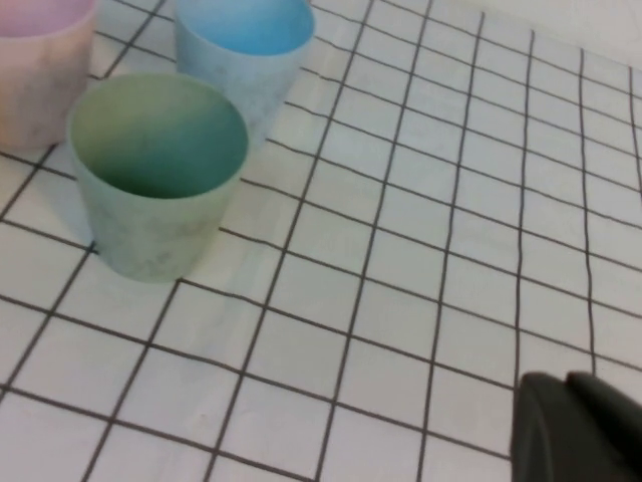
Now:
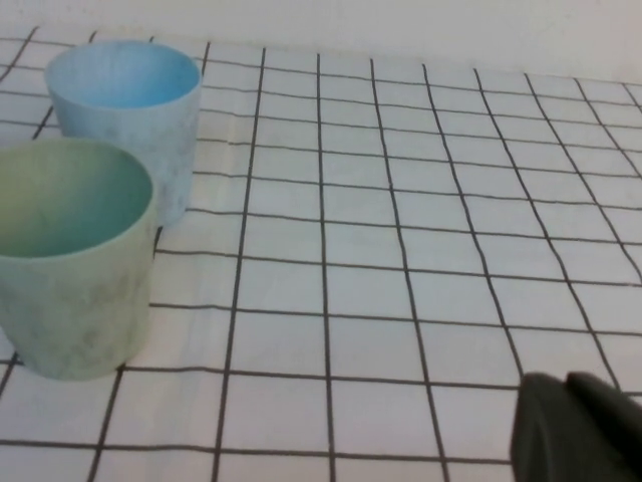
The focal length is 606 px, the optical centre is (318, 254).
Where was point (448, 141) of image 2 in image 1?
[530, 125]
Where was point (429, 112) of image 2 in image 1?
[522, 88]
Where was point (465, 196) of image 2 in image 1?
[526, 190]
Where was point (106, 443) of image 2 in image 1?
[154, 342]
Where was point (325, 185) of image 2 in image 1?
[398, 145]
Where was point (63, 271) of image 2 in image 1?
[157, 211]
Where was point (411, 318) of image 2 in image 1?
[437, 300]
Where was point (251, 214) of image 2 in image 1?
[322, 159]
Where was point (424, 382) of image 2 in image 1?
[430, 360]
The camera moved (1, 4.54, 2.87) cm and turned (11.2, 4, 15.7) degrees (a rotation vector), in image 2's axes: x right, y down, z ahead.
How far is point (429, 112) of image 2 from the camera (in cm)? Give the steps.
Match in image 1: (522, 88)
Lens distortion: small
With the camera's turn undone = (522, 88) rotated by (-11.2, -4, -15.7) degrees = (436, 171)
Disparity in y = 171 - 112 = 59 px
Pixels from centre = 171 - 254 = -83 px
Depth = (focal length * move down - pixels from centre * move ahead) / disparity = (606 * 4.54 - (-83) * 2.87) / 59 = (2751.24 - (-238.21)) / 59 = 2989.45 / 59 = 50.7 cm
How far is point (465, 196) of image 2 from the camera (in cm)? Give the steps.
Match in image 1: (526, 190)
Lens distortion: small
With the camera's turn undone = (526, 190) rotated by (-11.2, -4, -15.7) degrees = (470, 261)
Disparity in y = 261 - 196 = 65 px
Pixels from centre = 261 - 254 = 7 px
Depth = (focal length * move down - pixels from centre * move ahead) / disparity = (606 * 4.54 - 7 * 2.87) / 65 = (2751.24 - 20.09) / 65 = 2731.15 / 65 = 42.0 cm
